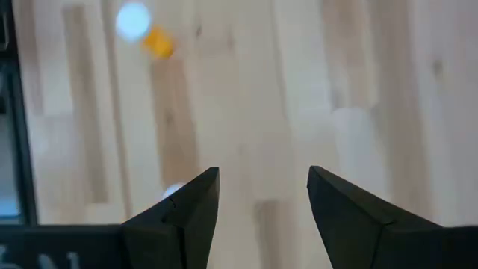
How far do I need to slide sideways to line up with the white cap seen at (x=133, y=18)?
Left by 3.7 inches.
How far ahead of the fingertips is the white cap seen at (x=133, y=18), measured along the gripper's pointing direction?
4.2 inches.
In the robot's wrist image, does the tool tip move up or down to aim at the white cap seen at (x=133, y=18)?
Up.
